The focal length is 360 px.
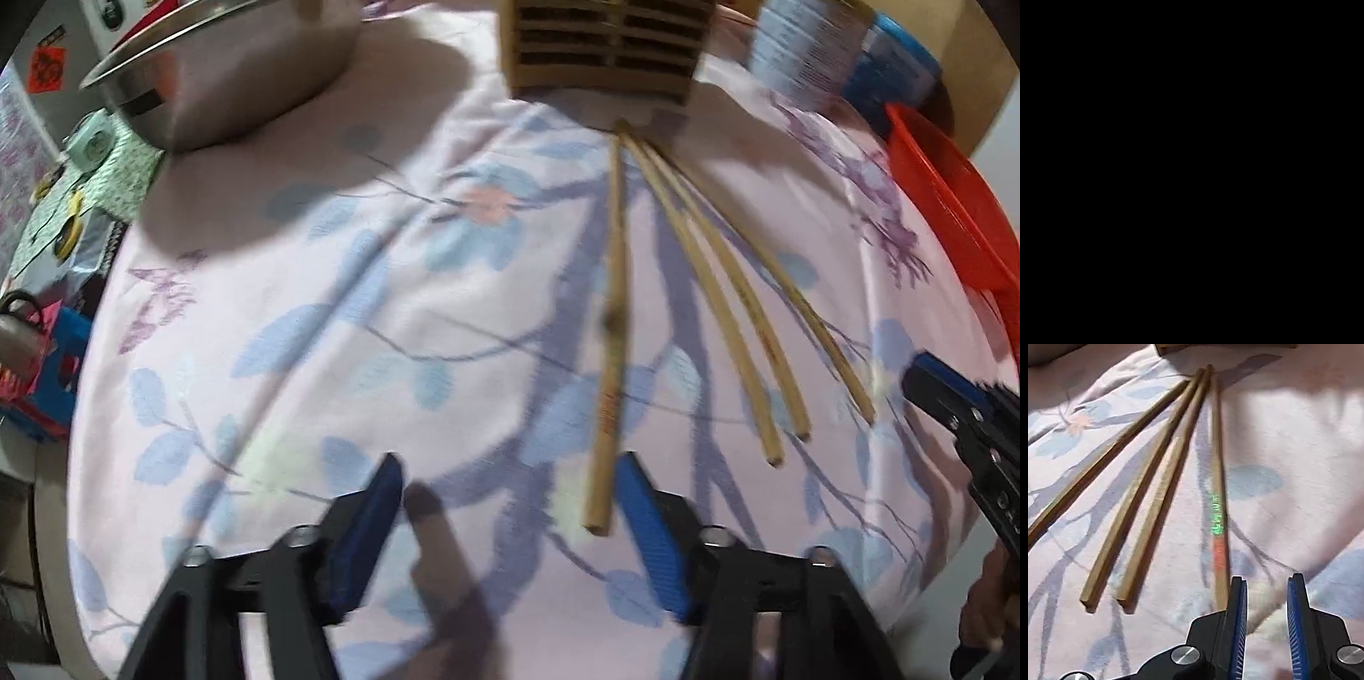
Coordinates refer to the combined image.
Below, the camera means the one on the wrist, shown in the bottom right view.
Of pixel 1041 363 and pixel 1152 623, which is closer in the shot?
pixel 1152 623

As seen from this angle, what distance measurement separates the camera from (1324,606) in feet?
0.464

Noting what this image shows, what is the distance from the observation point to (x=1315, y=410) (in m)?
0.220

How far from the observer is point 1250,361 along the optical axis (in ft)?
0.925

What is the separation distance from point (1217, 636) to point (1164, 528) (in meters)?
0.110

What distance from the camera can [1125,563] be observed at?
0.189 m

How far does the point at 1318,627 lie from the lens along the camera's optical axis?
0.090 meters

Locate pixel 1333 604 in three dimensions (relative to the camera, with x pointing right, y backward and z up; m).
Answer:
(0.058, -0.140, -0.040)

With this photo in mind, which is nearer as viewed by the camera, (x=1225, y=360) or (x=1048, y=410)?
(x=1225, y=360)

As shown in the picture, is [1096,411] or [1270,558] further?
[1096,411]

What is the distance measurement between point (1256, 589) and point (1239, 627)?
0.208ft

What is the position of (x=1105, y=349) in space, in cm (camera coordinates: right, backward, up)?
(-11.7, -38.9, 19.1)

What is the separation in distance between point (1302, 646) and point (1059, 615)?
14.1 centimetres

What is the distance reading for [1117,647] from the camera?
0.159m

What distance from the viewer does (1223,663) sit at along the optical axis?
0.264ft

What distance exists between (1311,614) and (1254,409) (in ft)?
0.579

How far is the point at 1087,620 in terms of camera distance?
0.566 feet
